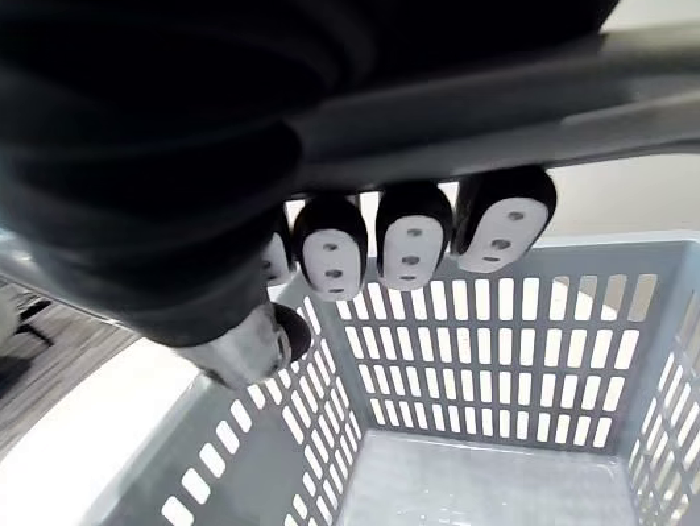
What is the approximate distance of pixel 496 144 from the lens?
71 millimetres

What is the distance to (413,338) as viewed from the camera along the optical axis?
29.5cm

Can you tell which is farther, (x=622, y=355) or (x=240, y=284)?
(x=622, y=355)

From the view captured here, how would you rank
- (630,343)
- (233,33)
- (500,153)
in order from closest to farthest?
(233,33) < (500,153) < (630,343)

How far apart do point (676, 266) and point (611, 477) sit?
16.4 centimetres

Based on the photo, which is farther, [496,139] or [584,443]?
[584,443]

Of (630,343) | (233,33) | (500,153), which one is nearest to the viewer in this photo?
(233,33)

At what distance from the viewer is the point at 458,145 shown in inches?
2.87

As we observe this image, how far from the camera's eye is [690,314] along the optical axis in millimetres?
202

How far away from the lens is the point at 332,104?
0.229ft

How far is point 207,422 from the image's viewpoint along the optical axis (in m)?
0.17

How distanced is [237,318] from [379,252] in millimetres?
34

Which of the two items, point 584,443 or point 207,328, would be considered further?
point 584,443

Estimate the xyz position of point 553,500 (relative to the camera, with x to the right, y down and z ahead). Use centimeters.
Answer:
(14.7, 17.1, 27.8)

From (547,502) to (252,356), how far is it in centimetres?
29.1

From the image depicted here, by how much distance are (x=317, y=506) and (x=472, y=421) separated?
14.1cm

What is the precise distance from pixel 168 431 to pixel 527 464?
273 mm

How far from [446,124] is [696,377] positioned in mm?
207

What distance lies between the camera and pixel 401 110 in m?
0.07

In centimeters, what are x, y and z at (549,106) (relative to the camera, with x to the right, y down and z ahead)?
(3.1, -2.4, 6.6)

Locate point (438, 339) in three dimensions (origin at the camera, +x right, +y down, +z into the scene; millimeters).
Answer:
(65, 56, 289)

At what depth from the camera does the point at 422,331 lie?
28.8cm

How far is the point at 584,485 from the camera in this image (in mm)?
279
